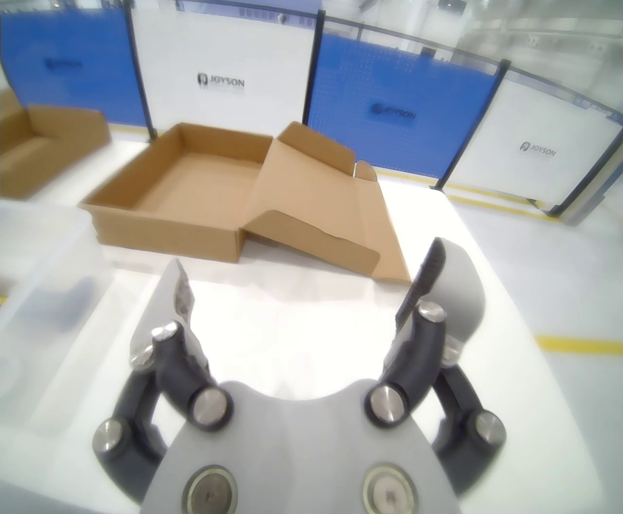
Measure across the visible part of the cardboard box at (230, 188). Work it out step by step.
Physical span ~ 49.0 cm
Edge pixels: (116, 175), (385, 206)
Span in pixels = sqrt((385 - 116)**2 + (206 - 175)**2) = 271 px
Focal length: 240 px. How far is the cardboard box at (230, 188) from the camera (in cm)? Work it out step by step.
Distance = focal length * physical span / span in pixels = 240 * 49.0 / 271 = 43.4 cm
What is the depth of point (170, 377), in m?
0.07
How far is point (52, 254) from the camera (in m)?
0.20
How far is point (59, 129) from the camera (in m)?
0.50
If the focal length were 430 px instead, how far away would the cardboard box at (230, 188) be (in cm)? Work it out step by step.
Distance = focal length * physical span / span in pixels = 430 * 49.0 / 271 = 77.7 cm
